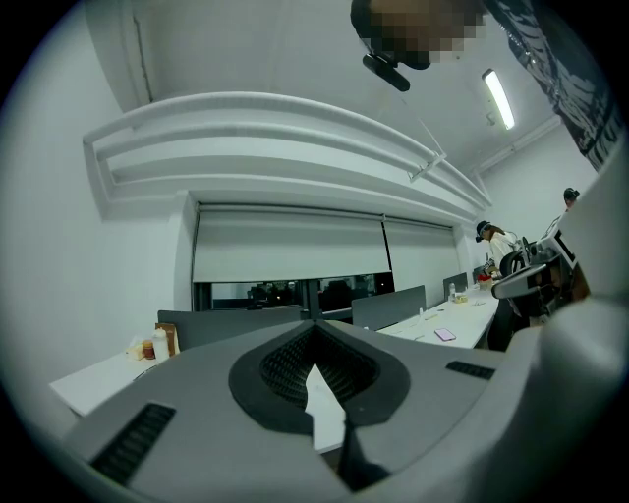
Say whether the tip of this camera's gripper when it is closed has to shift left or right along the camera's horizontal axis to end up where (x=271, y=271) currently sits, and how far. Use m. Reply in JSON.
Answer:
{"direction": "left", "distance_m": 0.302}

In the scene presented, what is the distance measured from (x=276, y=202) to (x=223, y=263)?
24.27 inches

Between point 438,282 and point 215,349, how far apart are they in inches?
90.63

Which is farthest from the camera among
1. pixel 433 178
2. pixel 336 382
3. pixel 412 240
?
pixel 412 240

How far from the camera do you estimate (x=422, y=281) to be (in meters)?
1.46

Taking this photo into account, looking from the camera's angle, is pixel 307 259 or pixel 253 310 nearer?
pixel 253 310

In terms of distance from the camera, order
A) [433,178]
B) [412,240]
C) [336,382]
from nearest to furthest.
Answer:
[336,382], [433,178], [412,240]

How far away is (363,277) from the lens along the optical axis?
131.6 centimetres

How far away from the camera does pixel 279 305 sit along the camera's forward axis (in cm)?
112.5

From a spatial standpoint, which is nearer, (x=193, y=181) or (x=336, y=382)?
(x=336, y=382)

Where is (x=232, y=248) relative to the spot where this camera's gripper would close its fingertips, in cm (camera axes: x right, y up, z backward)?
(-59.4, 6.0, -90.8)

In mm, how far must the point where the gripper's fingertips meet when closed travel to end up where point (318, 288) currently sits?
1103

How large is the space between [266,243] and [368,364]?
1113 millimetres

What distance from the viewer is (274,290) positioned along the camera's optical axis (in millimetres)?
1137

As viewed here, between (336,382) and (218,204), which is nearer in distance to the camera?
(336,382)

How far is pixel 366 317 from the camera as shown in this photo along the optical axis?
882 millimetres

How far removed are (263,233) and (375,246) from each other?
1040mm

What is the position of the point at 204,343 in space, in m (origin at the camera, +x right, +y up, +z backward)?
(-0.554, -0.491, -0.592)

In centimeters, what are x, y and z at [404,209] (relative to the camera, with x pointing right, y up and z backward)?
(97.0, 41.2, -138.1)

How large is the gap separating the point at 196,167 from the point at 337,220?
1.24 meters

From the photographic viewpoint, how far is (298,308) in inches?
30.53

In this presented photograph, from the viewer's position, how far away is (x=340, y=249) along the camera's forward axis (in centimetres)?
126.5

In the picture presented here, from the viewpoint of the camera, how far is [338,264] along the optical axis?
4.010ft

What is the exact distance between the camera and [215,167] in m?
0.89

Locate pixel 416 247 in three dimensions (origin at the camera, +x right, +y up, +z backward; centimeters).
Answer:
(125.0, 2.3, -156.2)

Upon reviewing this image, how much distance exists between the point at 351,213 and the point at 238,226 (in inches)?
39.07

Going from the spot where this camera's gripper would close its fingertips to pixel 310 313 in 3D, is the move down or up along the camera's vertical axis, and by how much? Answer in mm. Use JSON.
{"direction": "down", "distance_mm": 453}
